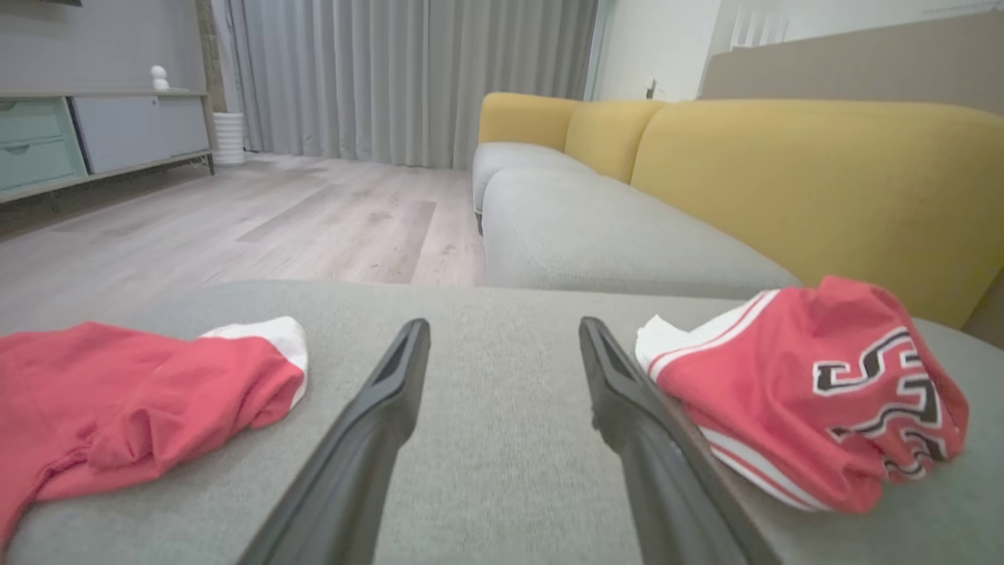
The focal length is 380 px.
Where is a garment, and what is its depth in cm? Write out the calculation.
Position in the image: (813, 387)
Endpoints: (712, 450), (908, 316)
Size in the image = sqrt((908 - 712)^2 + (450 - 316)^2) = 237 px
Actual size ≈ 13.3 cm
Distance from the camera = focal length * actual size / size in the image = 380 * 13.3 / 237 = 21.3 cm
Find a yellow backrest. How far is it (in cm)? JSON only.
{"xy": [852, 187], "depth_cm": 68.2}
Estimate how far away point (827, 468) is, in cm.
18.4
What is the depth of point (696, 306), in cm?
45.8
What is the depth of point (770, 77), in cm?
130.3
